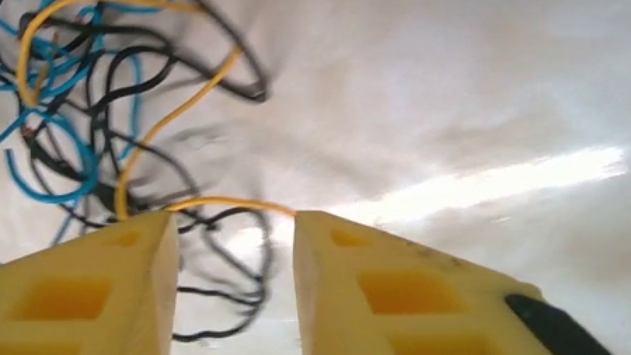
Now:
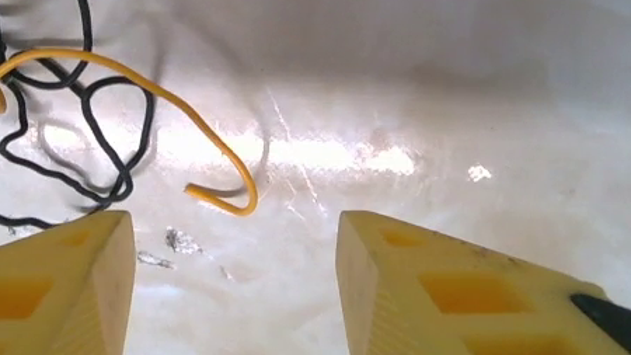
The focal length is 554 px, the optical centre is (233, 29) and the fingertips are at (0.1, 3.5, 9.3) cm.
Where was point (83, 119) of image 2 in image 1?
[218, 245]
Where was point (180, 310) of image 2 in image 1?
out of view
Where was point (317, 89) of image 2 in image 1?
[375, 170]
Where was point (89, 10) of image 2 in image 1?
[184, 167]
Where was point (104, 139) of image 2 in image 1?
[238, 256]
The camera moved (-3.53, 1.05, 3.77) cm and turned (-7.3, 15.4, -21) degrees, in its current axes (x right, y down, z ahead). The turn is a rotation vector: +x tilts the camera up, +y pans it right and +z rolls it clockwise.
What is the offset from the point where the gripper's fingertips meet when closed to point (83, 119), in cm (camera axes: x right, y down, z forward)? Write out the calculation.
Same point in image 1: (218, 245)
Lens distortion: small
With the camera's turn undone = (218, 245) rotated by (7.3, -15.4, 21) degrees = (4, 131)
Parallax in x = 4 - 83 = -79 px
Pixels from centre = 4 - 233 = -229 px
Depth = (focal length × move right - pixels from centre × move ahead) / parallax = (554 × (-3.53) - (-229) × 3.77) / (-79) = (-1955.62 - (-863.33)) / (-79) = -1092.29 / (-79) = 13.8 cm
Right of the camera = (x - centre x) × depth / focal length = (83 - 233) × 13.8 / 554 = -3.7 cm
Down from the camera = (y - centre y) × depth / focal length = (119 - 29) × 13.8 / 554 = 2.2 cm
Offset = (right, down, depth) - fingertips = (-3.7, 2.2, 13.8) - (0.1, 3.5, 9.3) = (-3.8, -1.3, 4.5) cm
Would the fingertips close on that exact spot? no
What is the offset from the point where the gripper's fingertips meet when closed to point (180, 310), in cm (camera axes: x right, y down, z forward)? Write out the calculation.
Same point in image 1: out of view, so can't triangulate
Estimated depth ≈ 15.1 cm
Right of the camera = (x - centre x) × depth / focal length = (180 - 233) × 15.1 / 554 = -1.4 cm
Down from the camera = (y - centre y) × depth / focal length = (310 - 29) × 15.1 / 554 = 7.7 cm
Offset = (right, down, depth) - fingertips = (-1.4, 7.7, 15.1) - (0.1, 3.5, 9.3) = (-1.5, 4.2, 5.8) cm
Would the fingertips close on that exact spot? no
